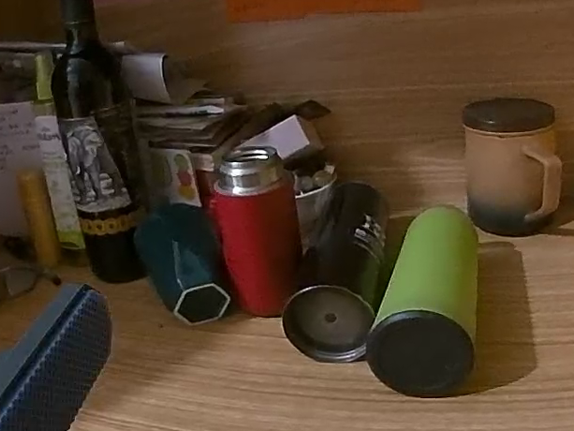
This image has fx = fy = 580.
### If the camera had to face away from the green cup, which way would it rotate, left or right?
Left.

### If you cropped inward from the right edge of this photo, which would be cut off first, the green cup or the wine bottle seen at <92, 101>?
The green cup.

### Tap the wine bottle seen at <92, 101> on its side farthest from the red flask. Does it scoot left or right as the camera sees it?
Right.

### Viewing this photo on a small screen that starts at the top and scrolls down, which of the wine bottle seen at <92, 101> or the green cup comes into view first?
The wine bottle.

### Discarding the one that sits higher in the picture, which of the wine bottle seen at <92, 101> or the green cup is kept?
The green cup.

